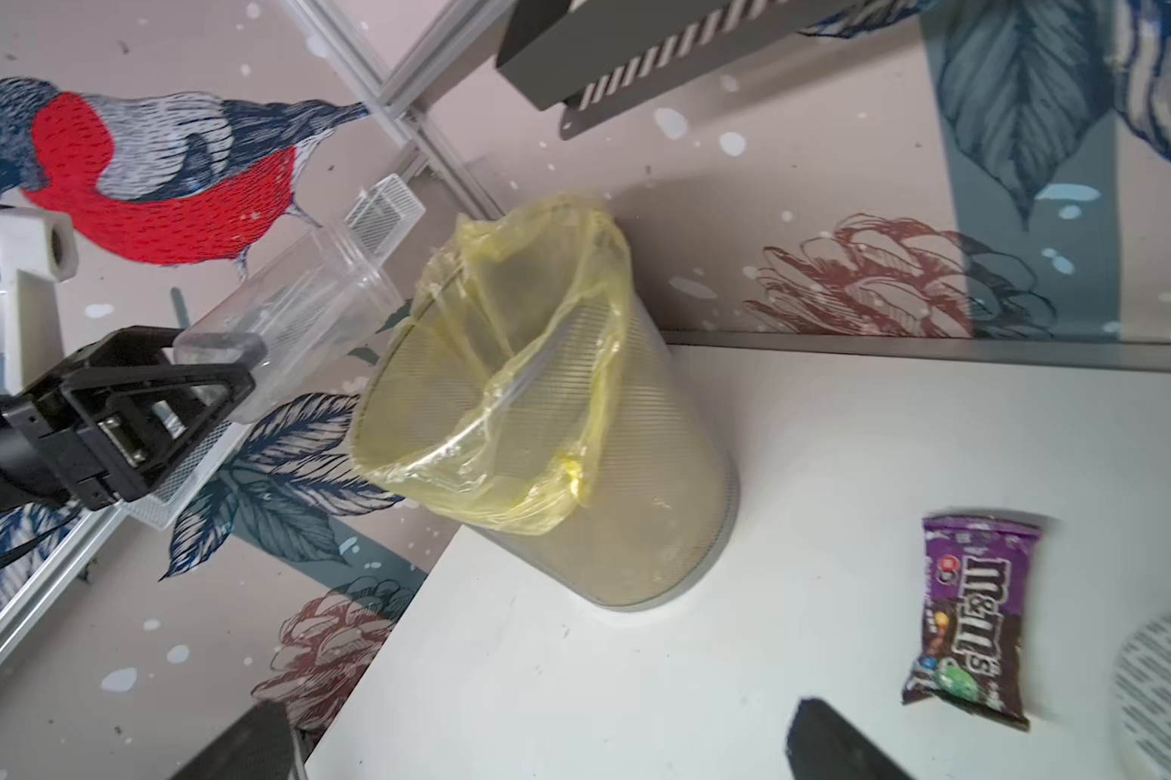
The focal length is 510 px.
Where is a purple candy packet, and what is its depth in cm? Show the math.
Location: (977, 549)
Opposite edges: (965, 708), (988, 516)
Size in the image = sqrt((988 - 965)^2 + (708 - 516)^2) = 193 px
Physical size ≈ 11.9 cm
Distance = focal length * physical size / size in the image = 510 * 11.9 / 193 = 31.4 cm
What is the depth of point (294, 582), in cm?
72.0
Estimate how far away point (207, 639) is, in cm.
67.1
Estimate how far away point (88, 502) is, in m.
0.271
